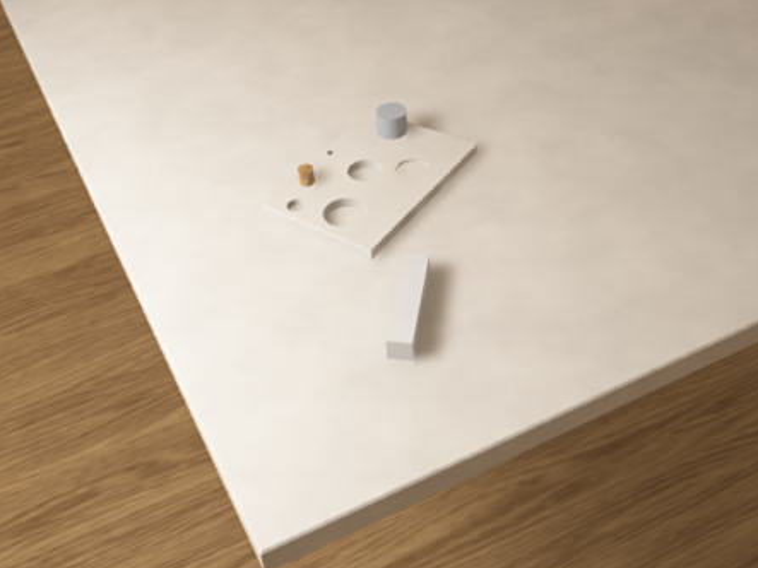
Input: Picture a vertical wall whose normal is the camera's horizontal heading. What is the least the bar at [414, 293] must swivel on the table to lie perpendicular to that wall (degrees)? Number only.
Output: 13
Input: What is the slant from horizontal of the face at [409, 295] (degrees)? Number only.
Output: 0
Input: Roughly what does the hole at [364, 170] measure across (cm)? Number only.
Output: 3.8
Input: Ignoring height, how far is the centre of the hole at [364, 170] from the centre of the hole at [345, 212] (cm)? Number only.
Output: 7.1
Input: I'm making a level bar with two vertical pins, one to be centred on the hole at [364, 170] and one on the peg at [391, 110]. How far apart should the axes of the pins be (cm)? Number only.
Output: 7.6
